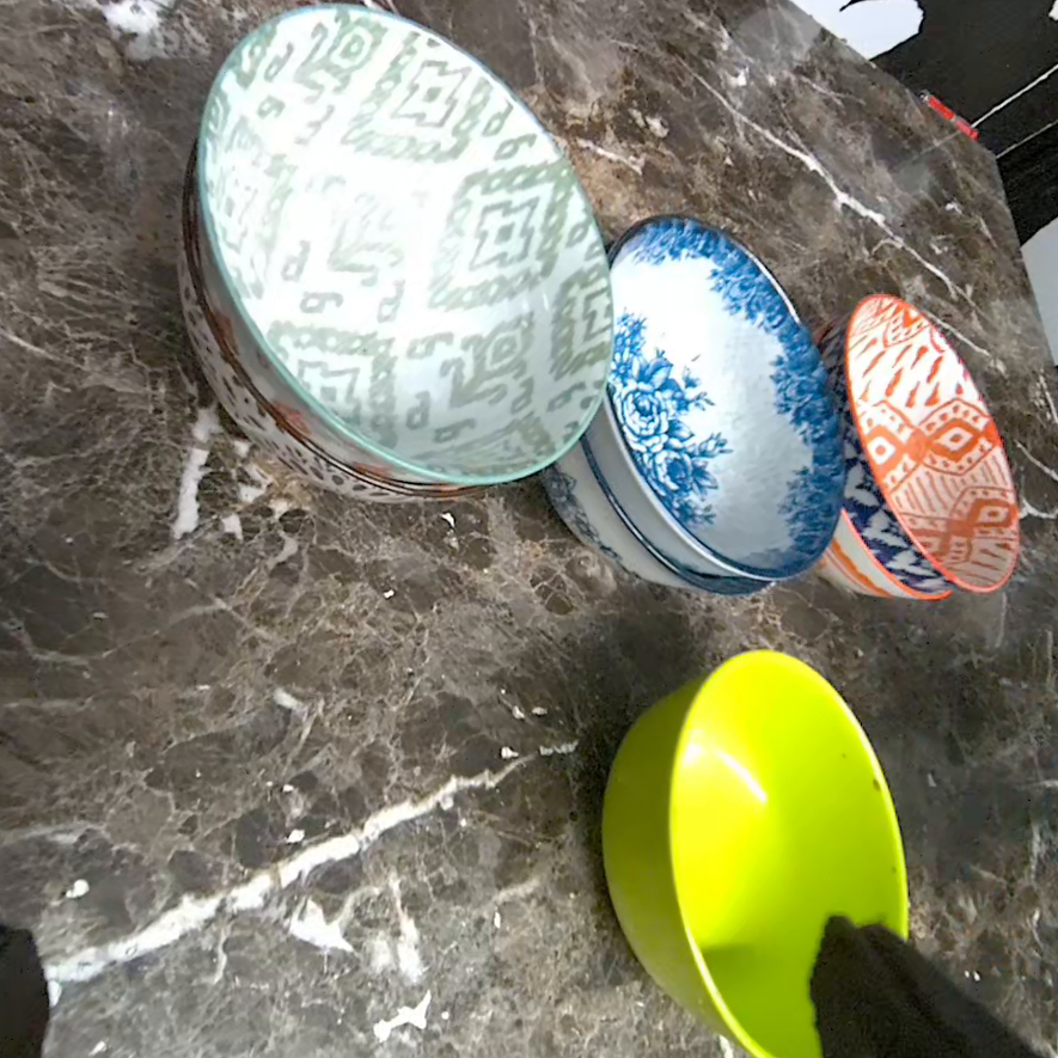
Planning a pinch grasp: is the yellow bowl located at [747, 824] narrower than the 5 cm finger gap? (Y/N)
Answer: N
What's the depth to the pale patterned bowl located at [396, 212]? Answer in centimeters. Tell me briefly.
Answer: That's 24.1 cm.
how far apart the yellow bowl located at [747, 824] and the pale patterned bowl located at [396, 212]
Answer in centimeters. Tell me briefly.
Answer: Around 22.9 cm.
